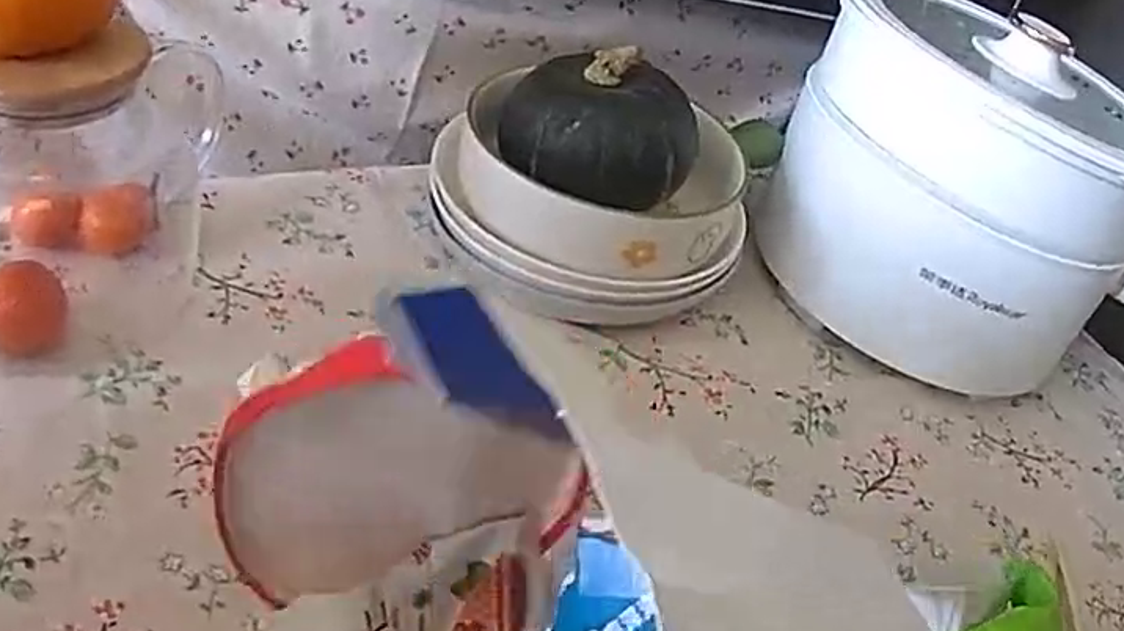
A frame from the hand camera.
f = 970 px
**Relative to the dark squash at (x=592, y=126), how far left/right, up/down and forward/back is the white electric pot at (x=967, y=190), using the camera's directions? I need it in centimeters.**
18.6 cm to the right, 2.5 cm down, 1.2 cm forward.

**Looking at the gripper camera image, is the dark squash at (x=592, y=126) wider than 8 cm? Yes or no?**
Yes.

